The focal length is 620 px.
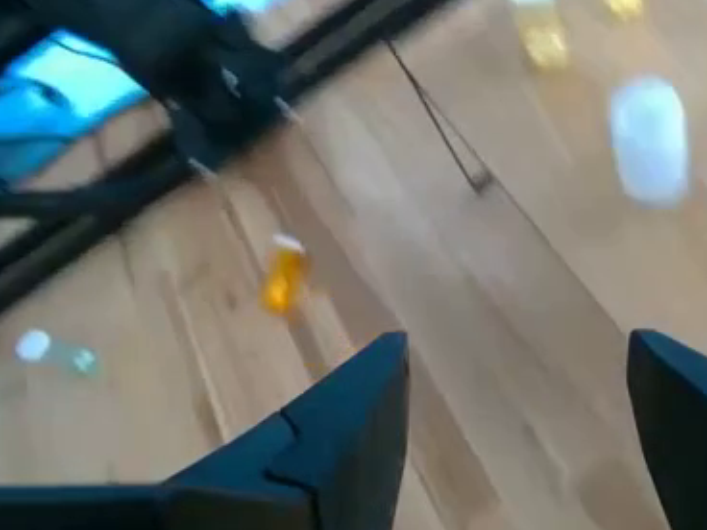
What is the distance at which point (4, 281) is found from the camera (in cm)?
74.0

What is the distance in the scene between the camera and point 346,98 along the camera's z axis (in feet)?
2.117

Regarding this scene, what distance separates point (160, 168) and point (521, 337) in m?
0.431

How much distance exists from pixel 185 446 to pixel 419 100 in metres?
0.372

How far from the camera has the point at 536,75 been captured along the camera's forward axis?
36.3 cm

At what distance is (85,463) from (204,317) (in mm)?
158

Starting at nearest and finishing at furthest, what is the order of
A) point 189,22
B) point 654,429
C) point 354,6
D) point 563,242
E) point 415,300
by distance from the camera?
point 654,429, point 563,242, point 415,300, point 189,22, point 354,6

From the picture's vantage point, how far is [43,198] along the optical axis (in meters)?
0.659

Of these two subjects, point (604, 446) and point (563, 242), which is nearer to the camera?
point (563, 242)

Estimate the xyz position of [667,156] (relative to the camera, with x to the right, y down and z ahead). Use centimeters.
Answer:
(14.0, -4.9, 25.8)

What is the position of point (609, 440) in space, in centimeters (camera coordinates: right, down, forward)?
(17.1, 11.8, 39.5)

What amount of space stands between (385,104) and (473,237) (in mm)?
186

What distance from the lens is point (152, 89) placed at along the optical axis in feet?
1.999

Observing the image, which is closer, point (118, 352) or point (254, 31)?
point (118, 352)

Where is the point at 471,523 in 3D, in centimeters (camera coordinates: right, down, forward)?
(8.0, 17.4, 41.7)

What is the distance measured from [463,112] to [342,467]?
1.107 ft

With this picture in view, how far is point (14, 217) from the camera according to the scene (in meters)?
0.656

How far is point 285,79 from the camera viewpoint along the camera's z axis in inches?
26.66

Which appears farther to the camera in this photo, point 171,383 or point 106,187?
point 106,187

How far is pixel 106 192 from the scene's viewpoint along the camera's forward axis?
0.684 metres

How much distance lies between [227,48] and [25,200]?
9.51 inches

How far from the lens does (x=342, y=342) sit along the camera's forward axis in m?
0.524

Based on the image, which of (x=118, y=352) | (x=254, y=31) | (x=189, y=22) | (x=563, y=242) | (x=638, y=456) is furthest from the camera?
(x=254, y=31)
